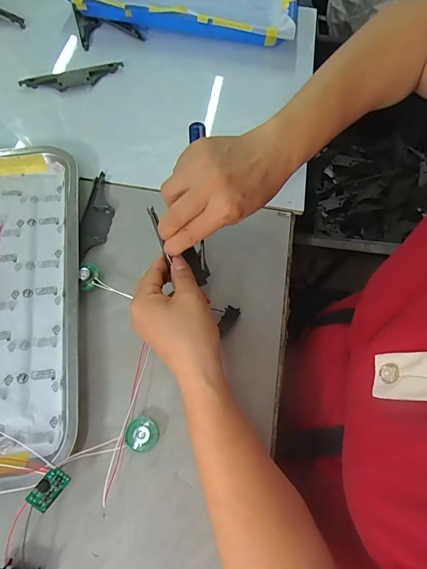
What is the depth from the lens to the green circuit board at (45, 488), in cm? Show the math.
Opposite edges: (63, 471), (33, 508)
True size across the line of sight ≈ 3.6 cm
Size in the image = √((63 - 33)² + (508 - 471)²) = 48 px
Focal length ≈ 350 px
Distance from the camera = focal length · true size / size in the image = 350 · 3.6 / 48 = 26.2 cm
